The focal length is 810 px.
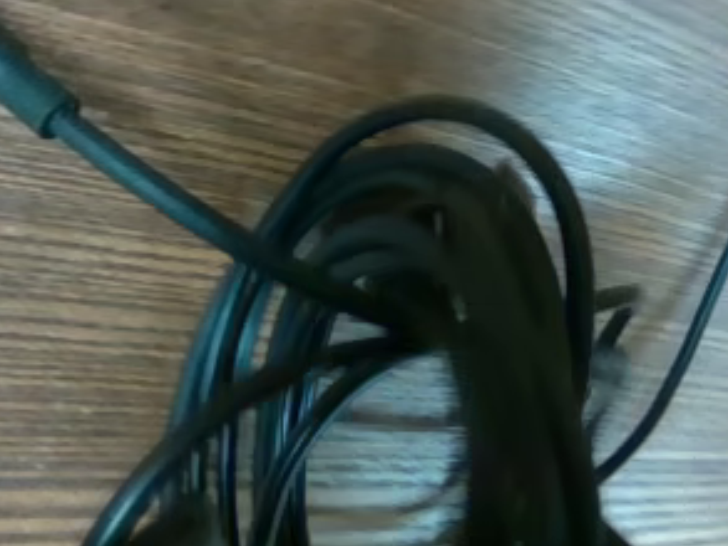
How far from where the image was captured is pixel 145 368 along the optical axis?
0.469ft

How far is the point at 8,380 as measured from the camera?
0.134 m

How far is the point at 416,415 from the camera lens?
0.173 metres

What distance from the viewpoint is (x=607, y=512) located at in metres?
0.212

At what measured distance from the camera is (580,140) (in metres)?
0.168

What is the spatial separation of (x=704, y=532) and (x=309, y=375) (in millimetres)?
155

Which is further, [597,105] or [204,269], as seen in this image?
[597,105]

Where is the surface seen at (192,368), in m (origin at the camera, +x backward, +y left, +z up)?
(-0.143, 0.030, -0.017)

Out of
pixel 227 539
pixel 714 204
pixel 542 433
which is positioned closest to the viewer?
pixel 542 433

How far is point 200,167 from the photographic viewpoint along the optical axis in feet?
0.445

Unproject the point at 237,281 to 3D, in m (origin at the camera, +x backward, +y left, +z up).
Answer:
(-0.140, 0.022, -0.001)

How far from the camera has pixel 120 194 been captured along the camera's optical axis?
0.431 ft

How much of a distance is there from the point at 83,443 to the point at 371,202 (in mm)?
65

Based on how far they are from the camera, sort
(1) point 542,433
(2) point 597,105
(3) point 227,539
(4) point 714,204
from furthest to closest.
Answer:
(4) point 714,204 > (2) point 597,105 > (3) point 227,539 > (1) point 542,433

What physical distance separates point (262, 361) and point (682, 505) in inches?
5.64

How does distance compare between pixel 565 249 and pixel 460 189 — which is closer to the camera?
pixel 460 189

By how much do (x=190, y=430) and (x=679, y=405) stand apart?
0.134 metres

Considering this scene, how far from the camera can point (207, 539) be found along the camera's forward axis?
0.094 meters

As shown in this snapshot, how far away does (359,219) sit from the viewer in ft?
0.459

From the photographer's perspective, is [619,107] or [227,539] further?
[619,107]

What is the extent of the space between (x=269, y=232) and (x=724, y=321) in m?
0.131

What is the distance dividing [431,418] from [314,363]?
44 mm

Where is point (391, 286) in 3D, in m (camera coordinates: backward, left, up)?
(-0.135, -0.005, -0.002)
